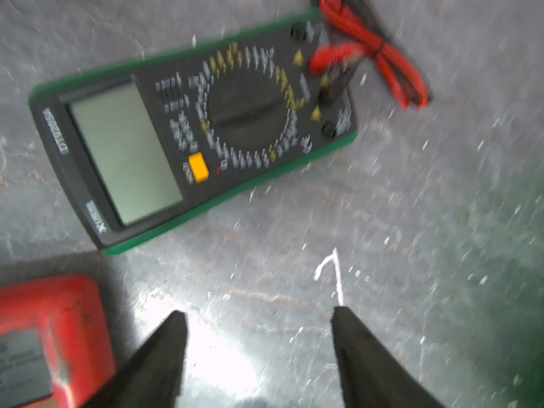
Which has the larger depth value, the spot at (321, 349) or the spot at (205, 74)?

spot at (321, 349)

Distance between the spot at (443, 345) and the spot at (281, 324) please
(in inches) Just the number.

6.1

Report the depth value at the spot at (354, 258). (in inches) Just the number.

7.3

Looking at this photo, what's the depth of the spot at (460, 103) (inches)? Just the number.

7.8

Could you estimate how far the spot at (443, 345) is from the camera (inches)? Just the number.

8.5

